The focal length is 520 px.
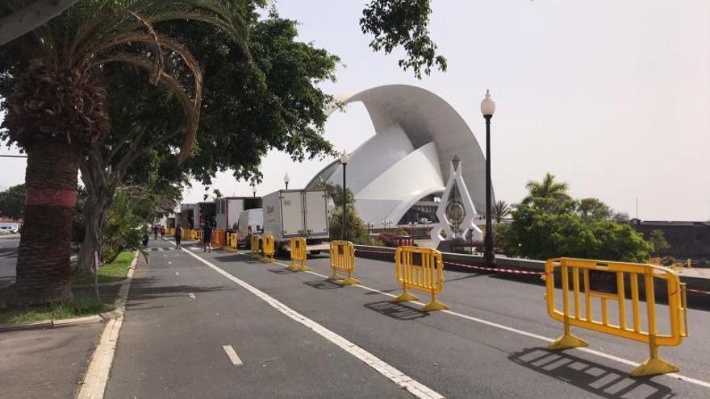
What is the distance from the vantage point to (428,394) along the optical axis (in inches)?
194

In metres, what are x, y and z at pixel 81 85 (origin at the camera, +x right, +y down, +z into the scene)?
(-5.12, -2.12, 9.78)

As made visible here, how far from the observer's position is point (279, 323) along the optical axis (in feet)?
28.3

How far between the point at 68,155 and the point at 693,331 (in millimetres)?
10874

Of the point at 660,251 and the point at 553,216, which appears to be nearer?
the point at 553,216

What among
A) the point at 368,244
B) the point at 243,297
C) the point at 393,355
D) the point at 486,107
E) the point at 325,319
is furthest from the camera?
the point at 368,244

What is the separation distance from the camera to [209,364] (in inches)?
242

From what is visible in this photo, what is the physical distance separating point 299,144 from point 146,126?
177 inches

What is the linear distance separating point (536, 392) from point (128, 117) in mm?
14183

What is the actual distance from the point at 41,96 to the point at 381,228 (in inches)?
2227

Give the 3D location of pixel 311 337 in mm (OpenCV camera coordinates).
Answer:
(-631, 1981, 7520)

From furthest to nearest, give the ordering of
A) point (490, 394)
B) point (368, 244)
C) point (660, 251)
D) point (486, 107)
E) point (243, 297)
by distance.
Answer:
point (660, 251) > point (368, 244) > point (486, 107) > point (243, 297) > point (490, 394)

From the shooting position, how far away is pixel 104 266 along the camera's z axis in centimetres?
1888

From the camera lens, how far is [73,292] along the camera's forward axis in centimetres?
1245

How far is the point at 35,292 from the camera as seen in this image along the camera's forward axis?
9242mm

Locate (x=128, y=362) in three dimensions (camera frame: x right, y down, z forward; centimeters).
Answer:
(-277, 199, 640)

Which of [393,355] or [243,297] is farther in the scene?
[243,297]

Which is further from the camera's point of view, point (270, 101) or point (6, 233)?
point (6, 233)

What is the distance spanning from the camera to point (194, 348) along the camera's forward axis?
7027mm

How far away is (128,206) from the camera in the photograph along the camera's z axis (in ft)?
66.1

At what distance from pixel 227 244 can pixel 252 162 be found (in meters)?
18.9

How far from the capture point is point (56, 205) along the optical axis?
9.47m

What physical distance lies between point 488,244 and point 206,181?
68.0ft
